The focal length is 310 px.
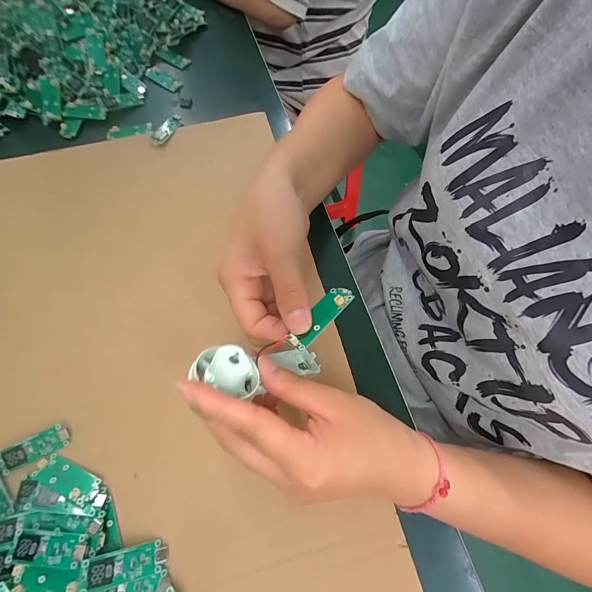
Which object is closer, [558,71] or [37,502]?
[558,71]

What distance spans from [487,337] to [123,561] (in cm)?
29.6

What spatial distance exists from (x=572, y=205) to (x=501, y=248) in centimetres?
4.3

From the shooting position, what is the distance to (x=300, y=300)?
0.628 ft

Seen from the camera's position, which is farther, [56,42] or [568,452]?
[56,42]

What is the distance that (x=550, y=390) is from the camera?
0.184 m

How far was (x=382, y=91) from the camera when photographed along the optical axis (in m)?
0.283

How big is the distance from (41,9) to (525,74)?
0.504 metres

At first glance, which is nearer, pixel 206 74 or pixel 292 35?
pixel 206 74

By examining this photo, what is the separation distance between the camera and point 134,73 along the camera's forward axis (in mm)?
399

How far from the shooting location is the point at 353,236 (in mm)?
1154

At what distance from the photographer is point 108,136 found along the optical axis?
366mm

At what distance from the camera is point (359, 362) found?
1.003 ft

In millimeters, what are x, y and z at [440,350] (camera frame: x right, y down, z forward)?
(129, 49, 280)

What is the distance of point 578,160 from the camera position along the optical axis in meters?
0.157

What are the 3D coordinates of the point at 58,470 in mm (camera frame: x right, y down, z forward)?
(-181, 133, 240)

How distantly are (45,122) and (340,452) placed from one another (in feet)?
1.550

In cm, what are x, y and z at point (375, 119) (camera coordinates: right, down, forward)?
(7.8, -17.5, 31.1)

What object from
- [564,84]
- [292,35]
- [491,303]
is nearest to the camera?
[564,84]

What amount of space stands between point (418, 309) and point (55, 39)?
20.39 inches

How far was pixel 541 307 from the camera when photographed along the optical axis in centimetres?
18.2

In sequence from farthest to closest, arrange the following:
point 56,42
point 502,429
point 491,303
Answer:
1. point 56,42
2. point 502,429
3. point 491,303

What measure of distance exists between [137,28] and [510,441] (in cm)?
62.8
